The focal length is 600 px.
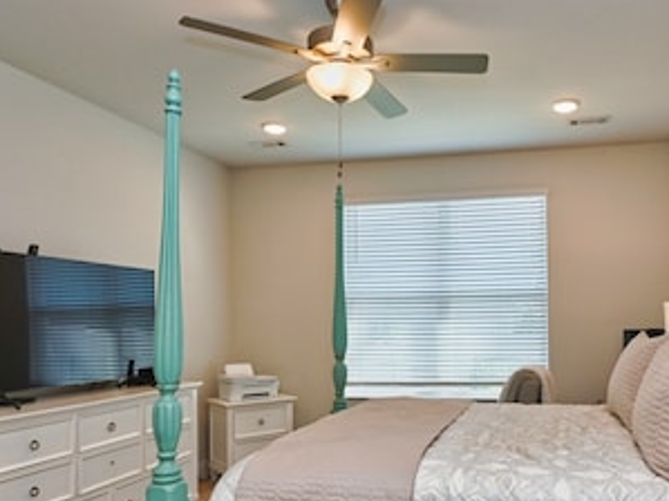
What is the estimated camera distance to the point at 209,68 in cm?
332

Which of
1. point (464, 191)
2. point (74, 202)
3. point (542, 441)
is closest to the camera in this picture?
point (542, 441)

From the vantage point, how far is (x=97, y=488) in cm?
318

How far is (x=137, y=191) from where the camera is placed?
4338 mm

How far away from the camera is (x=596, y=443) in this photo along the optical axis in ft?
6.10

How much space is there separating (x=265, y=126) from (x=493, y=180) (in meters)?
1.75

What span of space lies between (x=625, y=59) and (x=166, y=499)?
2797 mm

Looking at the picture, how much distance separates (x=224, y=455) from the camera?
446 cm

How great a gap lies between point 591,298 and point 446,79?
210 centimetres

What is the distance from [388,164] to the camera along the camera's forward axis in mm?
4960

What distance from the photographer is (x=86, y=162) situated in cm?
394

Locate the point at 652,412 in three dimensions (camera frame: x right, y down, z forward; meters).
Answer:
(0.96, 0.49, 1.64)

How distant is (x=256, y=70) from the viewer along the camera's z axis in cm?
332

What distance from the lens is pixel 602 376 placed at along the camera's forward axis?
4.21 meters

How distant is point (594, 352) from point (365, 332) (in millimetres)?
1828

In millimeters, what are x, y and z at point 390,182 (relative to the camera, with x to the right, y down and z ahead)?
(496, -536, 4938)

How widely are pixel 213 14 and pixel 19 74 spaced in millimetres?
1340

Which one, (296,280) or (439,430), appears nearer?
(439,430)

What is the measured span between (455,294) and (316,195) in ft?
4.65

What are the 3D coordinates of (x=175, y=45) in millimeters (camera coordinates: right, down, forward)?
(-693, -934, 3102)

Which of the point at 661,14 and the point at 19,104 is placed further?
the point at 19,104

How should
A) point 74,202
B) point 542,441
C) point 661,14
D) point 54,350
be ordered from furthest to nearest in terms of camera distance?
point 74,202, point 54,350, point 661,14, point 542,441

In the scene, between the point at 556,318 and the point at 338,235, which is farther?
the point at 556,318
